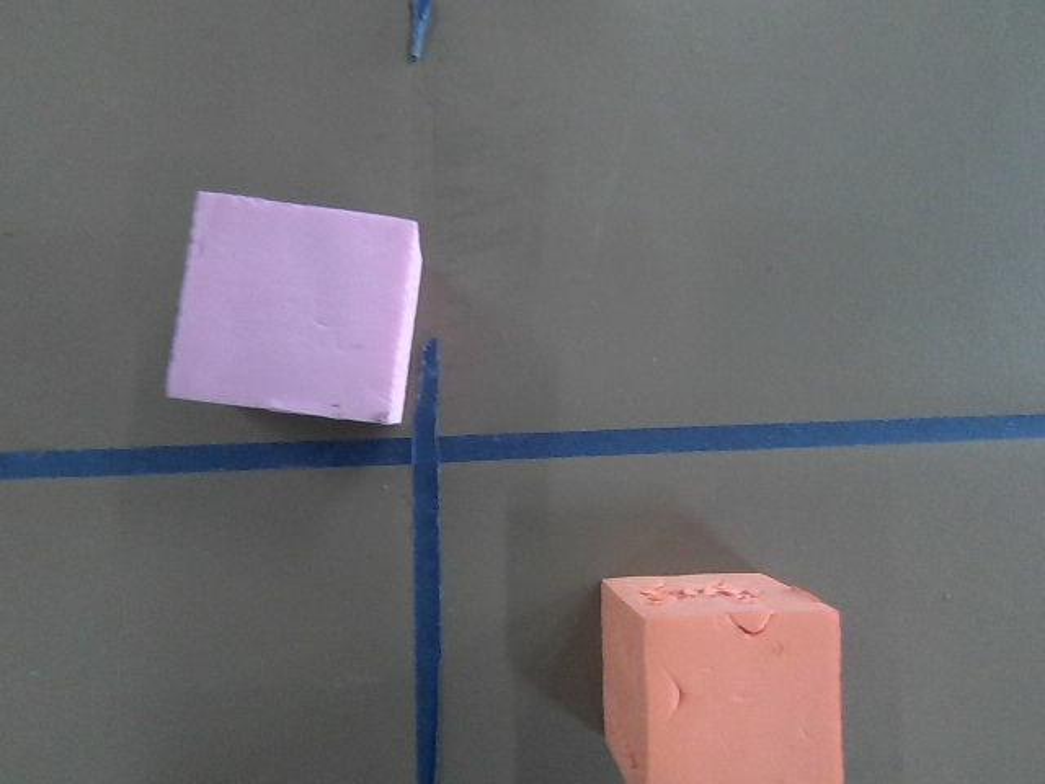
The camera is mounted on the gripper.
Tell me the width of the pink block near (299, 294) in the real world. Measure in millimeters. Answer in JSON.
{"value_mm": 64}
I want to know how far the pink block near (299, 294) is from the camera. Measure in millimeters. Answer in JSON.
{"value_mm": 215}
